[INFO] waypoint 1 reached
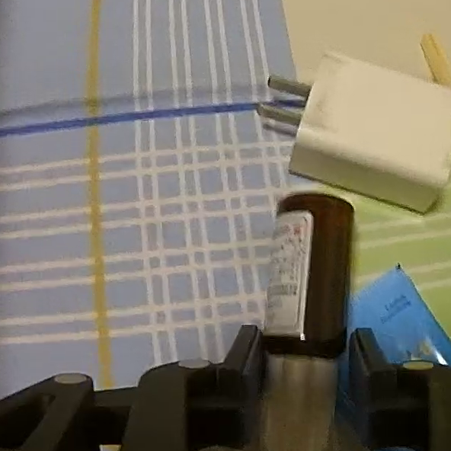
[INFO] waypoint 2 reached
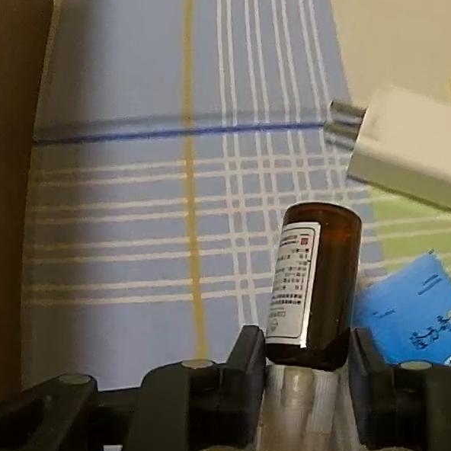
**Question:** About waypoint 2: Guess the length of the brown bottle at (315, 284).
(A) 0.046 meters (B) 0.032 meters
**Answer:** (A) 0.046 meters

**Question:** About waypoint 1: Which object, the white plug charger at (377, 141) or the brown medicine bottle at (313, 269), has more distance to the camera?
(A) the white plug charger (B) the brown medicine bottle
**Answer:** (A) the white plug charger

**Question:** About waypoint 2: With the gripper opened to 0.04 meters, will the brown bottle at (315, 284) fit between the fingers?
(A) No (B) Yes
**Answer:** (B) Yes

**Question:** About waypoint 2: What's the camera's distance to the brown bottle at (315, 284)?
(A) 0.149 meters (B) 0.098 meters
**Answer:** (A) 0.149 meters

